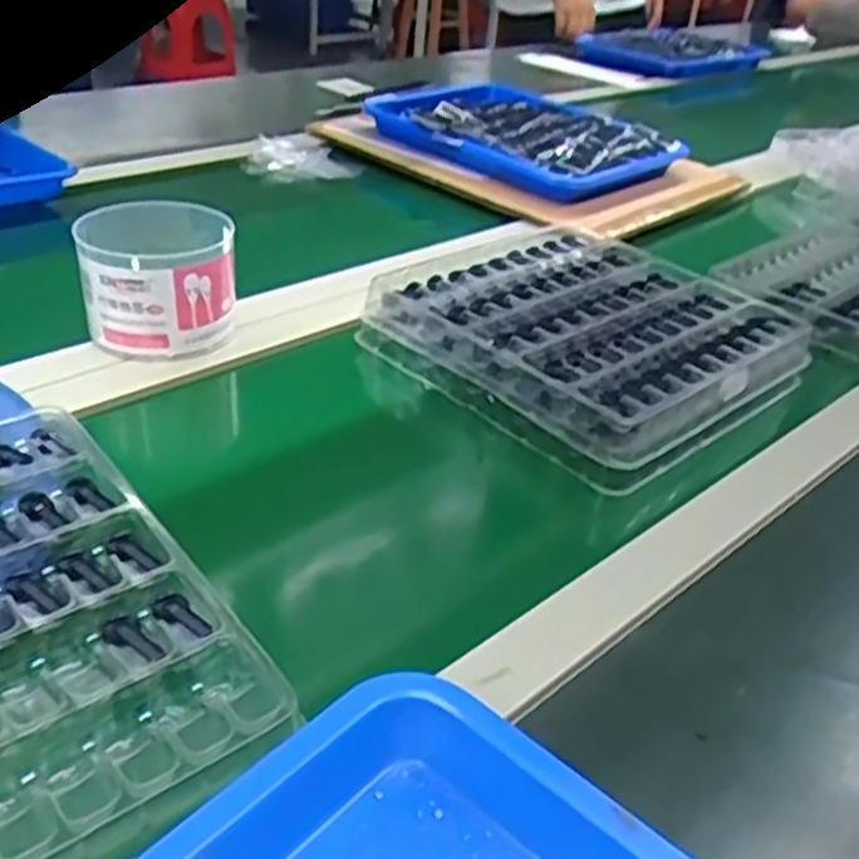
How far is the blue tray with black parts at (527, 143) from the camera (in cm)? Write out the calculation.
Opposite edges: (367, 97), (657, 176)
Actual span ≈ 36.6 cm
Span in the image = sqrt((657 - 367)^2 + (176 - 97)^2) = 301 px
Focal length ≈ 900 px
Depth = focal length * actual span / span in the image = 900 * 36.6 / 301 = 109.4 cm
